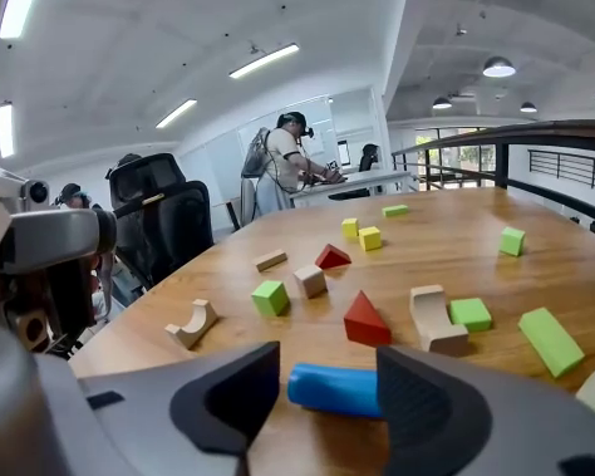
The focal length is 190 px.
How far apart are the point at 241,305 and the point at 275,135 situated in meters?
1.469

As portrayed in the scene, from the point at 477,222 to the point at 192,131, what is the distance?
5.950 meters

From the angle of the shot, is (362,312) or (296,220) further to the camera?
(296,220)

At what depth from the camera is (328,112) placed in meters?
3.432

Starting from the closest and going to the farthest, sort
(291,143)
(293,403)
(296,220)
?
(293,403), (296,220), (291,143)

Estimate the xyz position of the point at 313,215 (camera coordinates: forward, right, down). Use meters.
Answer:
(0.640, 0.052, -0.077)

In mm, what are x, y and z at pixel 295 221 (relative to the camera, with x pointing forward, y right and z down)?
(620, -7, -53)

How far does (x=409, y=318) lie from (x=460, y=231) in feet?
0.769

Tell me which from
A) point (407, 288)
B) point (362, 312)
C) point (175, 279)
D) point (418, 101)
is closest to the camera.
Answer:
point (362, 312)

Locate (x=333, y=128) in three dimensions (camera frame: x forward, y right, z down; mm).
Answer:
(3525, 661, -2216)

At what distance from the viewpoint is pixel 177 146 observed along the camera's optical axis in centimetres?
482.8

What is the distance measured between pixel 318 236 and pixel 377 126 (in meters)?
3.832

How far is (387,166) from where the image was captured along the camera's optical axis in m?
3.387

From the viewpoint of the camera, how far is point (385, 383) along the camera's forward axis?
71 mm

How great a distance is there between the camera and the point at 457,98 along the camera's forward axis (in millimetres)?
3309

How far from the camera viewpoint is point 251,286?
11.76 inches

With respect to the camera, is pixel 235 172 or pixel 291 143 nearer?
pixel 291 143

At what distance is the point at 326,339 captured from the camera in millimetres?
161

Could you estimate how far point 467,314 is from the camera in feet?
0.369

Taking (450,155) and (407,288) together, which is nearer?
(407,288)

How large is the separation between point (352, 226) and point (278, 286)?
0.703 feet

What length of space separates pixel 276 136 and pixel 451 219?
4.625 feet

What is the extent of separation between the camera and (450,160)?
432.6 cm
